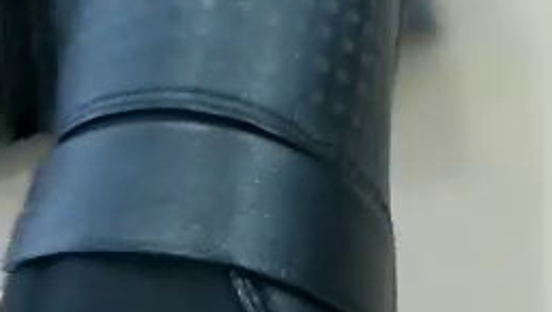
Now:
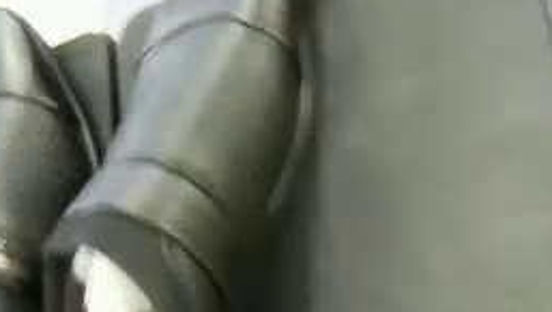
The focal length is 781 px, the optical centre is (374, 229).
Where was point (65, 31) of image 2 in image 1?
out of view
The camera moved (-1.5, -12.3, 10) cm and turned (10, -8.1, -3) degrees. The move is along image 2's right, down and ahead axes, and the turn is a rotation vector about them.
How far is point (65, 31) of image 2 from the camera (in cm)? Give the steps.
In image 1: out of view, so can't triangulate
Depth ≈ 207.4 cm
